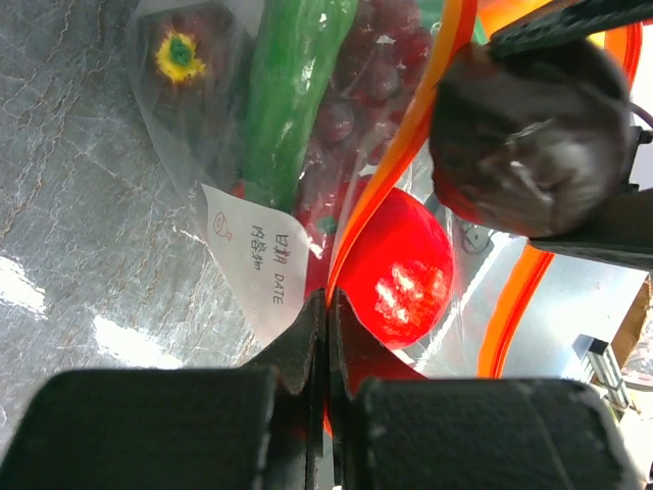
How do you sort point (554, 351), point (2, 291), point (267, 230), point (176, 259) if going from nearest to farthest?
point (267, 230) < point (2, 291) < point (176, 259) < point (554, 351)

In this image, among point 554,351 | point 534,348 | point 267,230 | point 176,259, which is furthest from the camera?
point 554,351

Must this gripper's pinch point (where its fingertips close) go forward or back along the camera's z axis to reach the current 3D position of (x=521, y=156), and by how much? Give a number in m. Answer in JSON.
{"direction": "back", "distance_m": 0.049}

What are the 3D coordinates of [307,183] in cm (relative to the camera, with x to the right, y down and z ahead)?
(-1.0, -2.6, 16.8)

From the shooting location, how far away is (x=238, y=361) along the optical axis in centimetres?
33.6

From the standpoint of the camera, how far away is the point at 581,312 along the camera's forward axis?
27.19 inches

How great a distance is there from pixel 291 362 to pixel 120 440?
5.3 centimetres

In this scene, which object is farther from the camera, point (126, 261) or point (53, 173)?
point (126, 261)

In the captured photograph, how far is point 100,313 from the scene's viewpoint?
27.0 cm

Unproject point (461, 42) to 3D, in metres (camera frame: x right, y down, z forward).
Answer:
(0.038, -0.061, 0.118)

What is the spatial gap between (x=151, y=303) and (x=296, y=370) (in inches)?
9.59

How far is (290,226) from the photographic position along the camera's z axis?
0.495ft

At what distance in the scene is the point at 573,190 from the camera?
104 millimetres

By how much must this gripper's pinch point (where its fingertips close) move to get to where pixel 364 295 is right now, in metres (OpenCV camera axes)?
(0.015, 0.001, 0.012)

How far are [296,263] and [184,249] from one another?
0.170 m

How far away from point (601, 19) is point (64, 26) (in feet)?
0.885

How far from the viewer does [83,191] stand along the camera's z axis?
9.87 inches

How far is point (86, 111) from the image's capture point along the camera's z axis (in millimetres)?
244

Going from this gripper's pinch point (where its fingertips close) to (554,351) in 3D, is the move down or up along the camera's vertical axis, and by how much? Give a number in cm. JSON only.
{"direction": "down", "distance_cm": 15.7}

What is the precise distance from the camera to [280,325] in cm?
16.2

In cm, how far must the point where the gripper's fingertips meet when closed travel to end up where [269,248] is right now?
3.1

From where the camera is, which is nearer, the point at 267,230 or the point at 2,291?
the point at 267,230

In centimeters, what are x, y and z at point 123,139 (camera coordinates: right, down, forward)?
(-13.5, -6.9, 25.8)

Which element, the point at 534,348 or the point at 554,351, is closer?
the point at 534,348

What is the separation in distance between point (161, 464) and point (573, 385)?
34mm

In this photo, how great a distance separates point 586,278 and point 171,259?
0.671 metres

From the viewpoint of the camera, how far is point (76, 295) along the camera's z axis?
260mm
